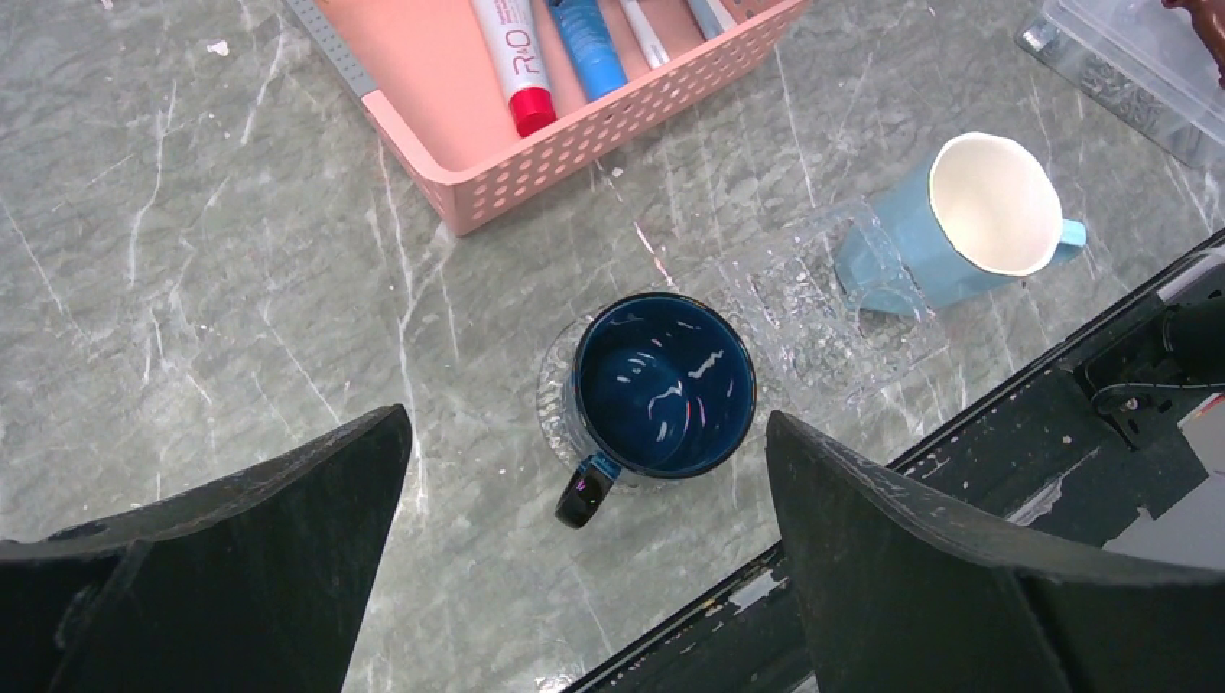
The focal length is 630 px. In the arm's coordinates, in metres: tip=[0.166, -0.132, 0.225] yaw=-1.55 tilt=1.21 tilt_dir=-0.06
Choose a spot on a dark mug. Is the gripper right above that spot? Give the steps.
Dark mug: at (663, 381)
Going straight down, the gripper lands at: (516, 495)
Error right in the picture: about 0.080 m
Error up in the picture: about 0.066 m
Picture right, in the arm's axes = (cos(yaw), sin(yaw)) = (cos(-1.55), sin(-1.55)) = (0.021, -1.000)
Picture up, in the arm's axes = (-sin(yaw), cos(yaw)) = (1.000, 0.021)
Move = error right * picture right + error up * picture up = 0.080 * (0.021, -1.000) + 0.066 * (1.000, 0.021) = (0.068, -0.079) m
Goal = tip + move = (0.166, -0.132) + (0.068, -0.079) = (0.234, -0.211) m
Distance to move = sqrt(0.068^2 + (-0.079)^2) = 0.104 m
Lined up (within 0.02 m)? 0.104 >= 0.02, so no
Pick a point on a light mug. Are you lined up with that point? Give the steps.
Light mug: at (970, 217)
Going straight down, the gripper lands at: (516, 495)
Error right in the picture: about 0.263 m
Error up in the picture: about 0.170 m
Picture right, in the arm's axes = (cos(yaw), sin(yaw)) = (cos(-1.55), sin(-1.55)) = (0.021, -1.000)
Picture up, in the arm's axes = (-sin(yaw), cos(yaw)) = (1.000, 0.021)
Move = error right * picture right + error up * picture up = 0.263 * (0.021, -1.000) + 0.170 * (1.000, 0.021) = (0.176, -0.259) m
Goal = tip + move = (0.166, -0.132) + (0.176, -0.259) = (0.342, -0.391) m
Distance to move = sqrt(0.176^2 + (-0.259)^2) = 0.313 m
Lined up (within 0.02 m)? 0.313 >= 0.02, so no
